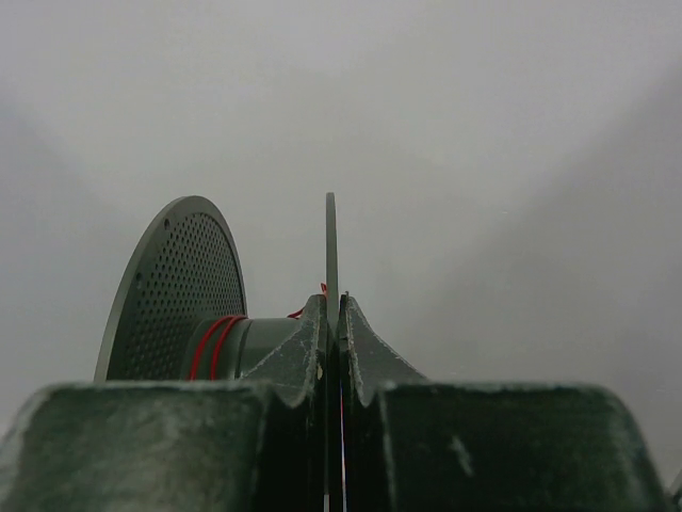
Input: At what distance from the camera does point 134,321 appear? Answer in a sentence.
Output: The depth is 0.14 meters.
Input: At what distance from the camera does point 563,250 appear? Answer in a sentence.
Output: The depth is 0.45 meters.
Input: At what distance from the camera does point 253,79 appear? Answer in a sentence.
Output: The depth is 0.39 meters.
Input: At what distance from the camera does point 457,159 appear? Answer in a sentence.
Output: The depth is 0.41 meters.
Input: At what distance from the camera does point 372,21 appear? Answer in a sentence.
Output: The depth is 0.37 meters.
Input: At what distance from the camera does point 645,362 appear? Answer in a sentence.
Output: The depth is 0.51 meters.
